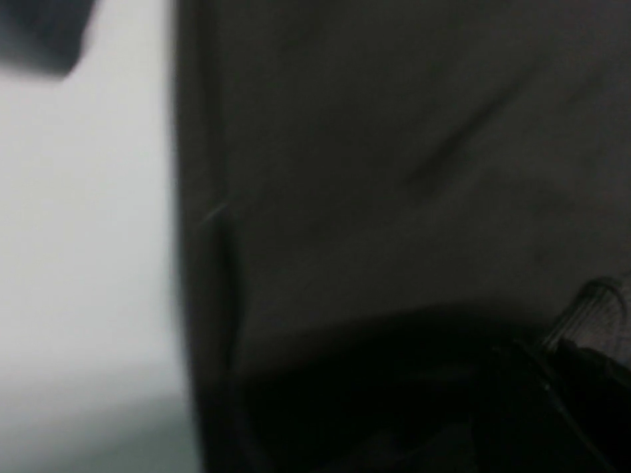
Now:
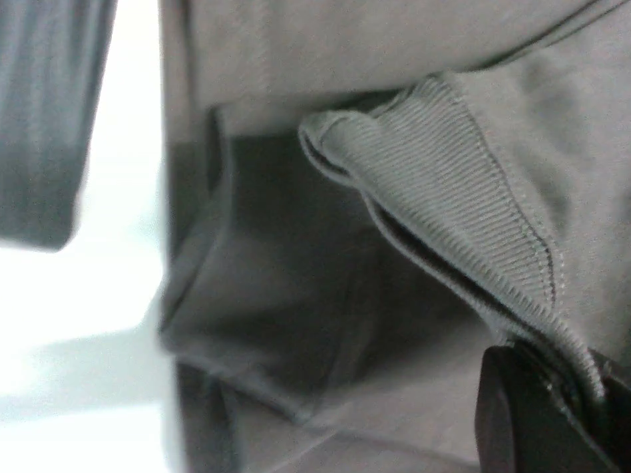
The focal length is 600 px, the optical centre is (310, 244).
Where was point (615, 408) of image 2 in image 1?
on the gripper
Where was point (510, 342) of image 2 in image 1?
on the gripper
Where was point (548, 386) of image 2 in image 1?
on the gripper
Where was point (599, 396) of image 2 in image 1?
on the gripper
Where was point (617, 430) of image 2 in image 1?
on the gripper
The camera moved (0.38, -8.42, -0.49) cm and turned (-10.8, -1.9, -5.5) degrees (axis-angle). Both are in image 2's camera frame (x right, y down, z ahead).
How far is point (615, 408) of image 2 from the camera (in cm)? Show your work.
In image 1: it moves with the camera, so can't triangulate
Estimated depth ≈ 9.4 cm
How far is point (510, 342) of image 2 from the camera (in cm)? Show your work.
In image 1: it moves with the camera, so can't triangulate
Estimated depth ≈ 11.1 cm
